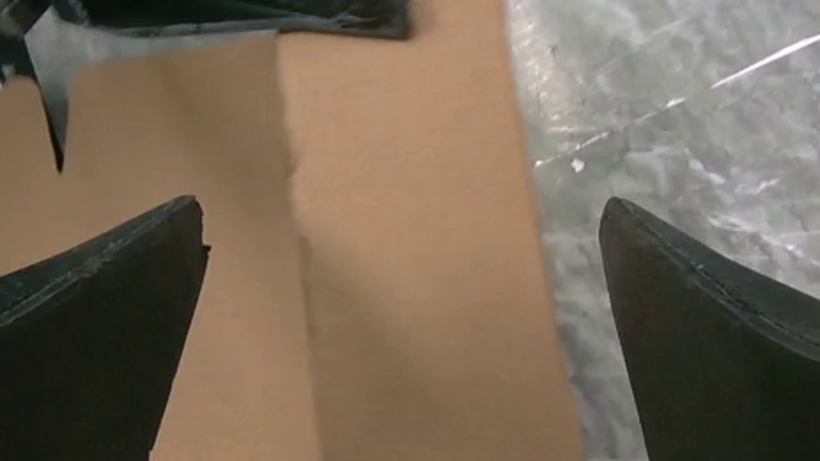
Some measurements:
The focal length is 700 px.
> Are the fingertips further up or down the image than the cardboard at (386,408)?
up
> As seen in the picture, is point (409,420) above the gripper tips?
no
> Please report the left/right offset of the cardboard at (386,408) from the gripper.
left: 0.3 cm
